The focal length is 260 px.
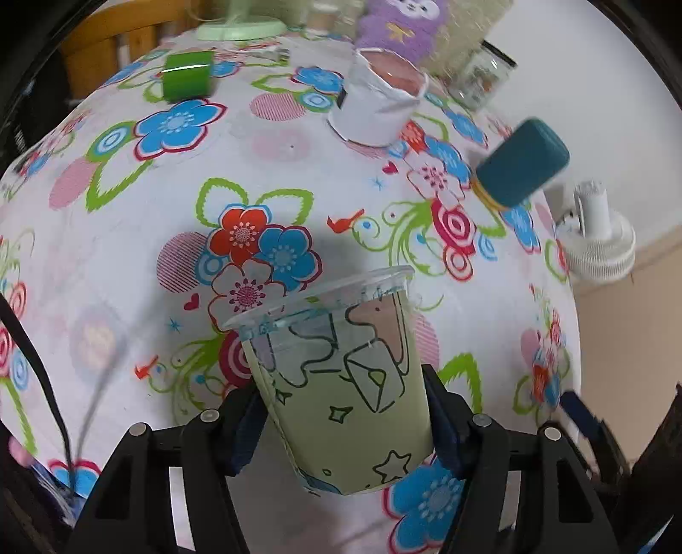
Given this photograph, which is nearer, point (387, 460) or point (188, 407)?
point (387, 460)

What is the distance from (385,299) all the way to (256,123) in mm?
190

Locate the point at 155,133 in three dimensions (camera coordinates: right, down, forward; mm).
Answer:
(-157, -137, 143)

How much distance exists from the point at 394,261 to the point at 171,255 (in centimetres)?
13.7

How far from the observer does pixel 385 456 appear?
0.072 metres

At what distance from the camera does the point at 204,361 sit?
114 millimetres

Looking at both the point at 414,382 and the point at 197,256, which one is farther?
the point at 197,256

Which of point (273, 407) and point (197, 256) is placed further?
point (197, 256)

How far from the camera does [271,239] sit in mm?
146

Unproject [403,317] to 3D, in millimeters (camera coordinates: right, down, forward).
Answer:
(20, 7, 86)

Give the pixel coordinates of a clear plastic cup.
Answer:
(345,379)

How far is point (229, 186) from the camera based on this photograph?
0.149 meters

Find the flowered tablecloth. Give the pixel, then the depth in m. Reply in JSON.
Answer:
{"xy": [128, 256], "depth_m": 0.115}

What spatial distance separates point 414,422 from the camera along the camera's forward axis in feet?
0.256

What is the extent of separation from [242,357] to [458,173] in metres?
0.256

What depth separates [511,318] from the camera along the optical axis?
18.9cm

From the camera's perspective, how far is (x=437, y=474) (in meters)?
0.129

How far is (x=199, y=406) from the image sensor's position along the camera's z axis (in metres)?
0.106

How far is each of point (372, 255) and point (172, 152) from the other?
170 millimetres
